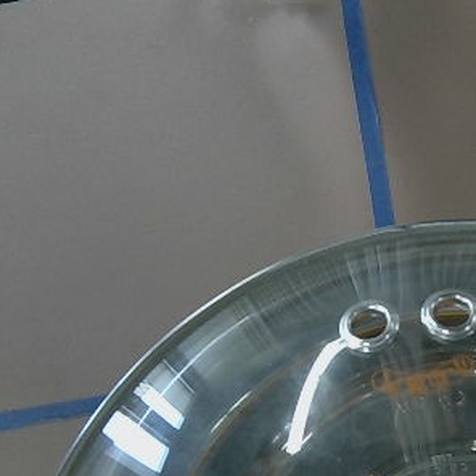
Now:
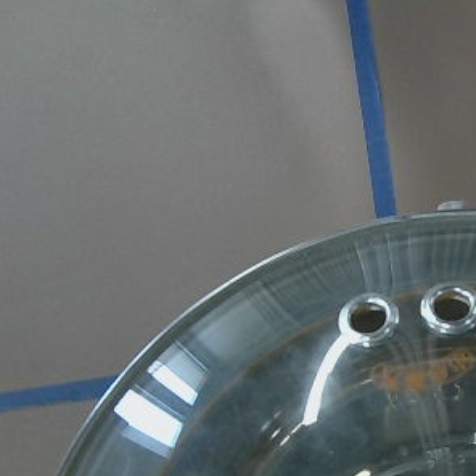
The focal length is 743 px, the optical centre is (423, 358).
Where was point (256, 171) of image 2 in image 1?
[263, 194]
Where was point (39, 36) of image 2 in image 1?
[55, 69]
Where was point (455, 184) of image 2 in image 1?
[451, 203]
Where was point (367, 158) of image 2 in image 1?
[367, 180]
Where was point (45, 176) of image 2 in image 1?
[65, 202]
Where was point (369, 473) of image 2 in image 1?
out of view
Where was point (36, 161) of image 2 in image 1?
[55, 188]
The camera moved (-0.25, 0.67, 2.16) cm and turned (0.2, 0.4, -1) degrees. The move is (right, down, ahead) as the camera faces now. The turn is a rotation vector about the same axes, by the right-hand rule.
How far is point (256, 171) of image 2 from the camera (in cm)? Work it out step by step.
In image 1: (263, 194)
Lens distortion: small
Without the rotation = (263, 194) rotated by (-0.2, -0.4, 1) degrees = (261, 194)
Shift in y = 194 - 171 = 23 px
Pixels from centre = 194 - 358 = -164 px
Depth = (focal length × move down - pixels from centre × move ahead) / shift = (743 × 0.67 - (-164) × 2.16) / 23 = (497.81 - (-354.24)) / 23 = 852.05 / 23 = 37.0 cm
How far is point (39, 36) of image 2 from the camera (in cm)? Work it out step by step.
In image 1: (55, 69)
Lens distortion: small
Without the rotation = (55, 69) rotated by (-0.2, -0.4, 1) degrees = (54, 65)
Shift in y = 65 - 36 = 29 px
Pixels from centre = 65 - 358 = -293 px
Depth = (focal length × move down - pixels from centre × move ahead) / shift = (743 × 0.67 - (-293) × 2.16) / 29 = (497.81 - (-632.88)) / 29 = 1130.69 / 29 = 39.0 cm
